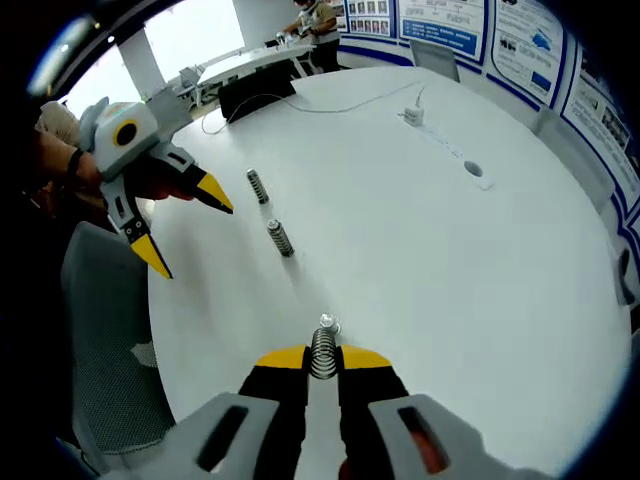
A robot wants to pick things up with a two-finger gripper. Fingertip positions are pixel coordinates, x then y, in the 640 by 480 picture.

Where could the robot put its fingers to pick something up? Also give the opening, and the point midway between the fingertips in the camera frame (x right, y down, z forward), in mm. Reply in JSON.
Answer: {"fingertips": [[242, 186], [275, 190]], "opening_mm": 57, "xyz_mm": [-91, -82, 273]}

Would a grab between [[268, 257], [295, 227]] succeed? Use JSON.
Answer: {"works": true}

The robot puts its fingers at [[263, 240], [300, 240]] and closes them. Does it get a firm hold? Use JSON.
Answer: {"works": true}

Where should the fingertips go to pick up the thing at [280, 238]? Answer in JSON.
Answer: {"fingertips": [[266, 249], [295, 232]]}

